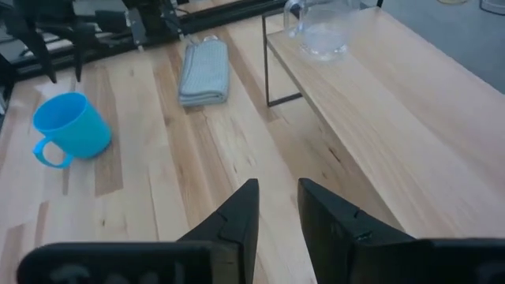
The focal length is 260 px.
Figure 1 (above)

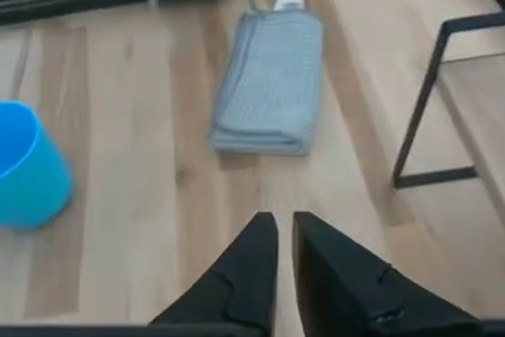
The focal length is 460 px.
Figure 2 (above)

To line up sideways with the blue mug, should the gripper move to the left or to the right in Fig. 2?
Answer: left
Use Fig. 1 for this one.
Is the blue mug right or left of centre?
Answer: left
